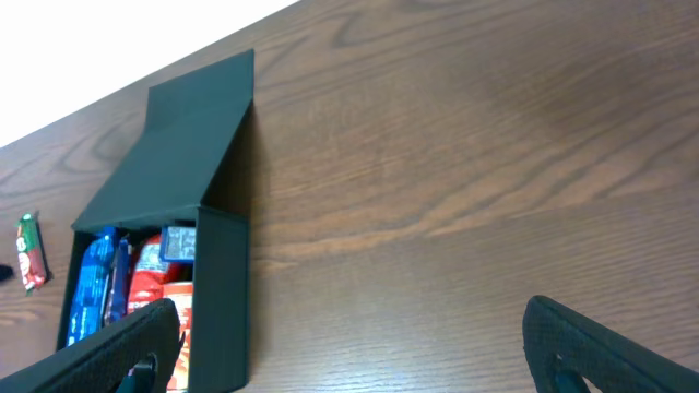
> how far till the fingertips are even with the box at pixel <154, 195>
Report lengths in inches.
11.2 inches
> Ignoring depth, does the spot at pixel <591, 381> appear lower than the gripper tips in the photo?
yes
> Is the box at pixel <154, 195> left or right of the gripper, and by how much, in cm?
left: 21.6 centimeters
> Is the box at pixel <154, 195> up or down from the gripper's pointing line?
down
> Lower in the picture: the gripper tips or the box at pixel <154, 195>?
the gripper tips
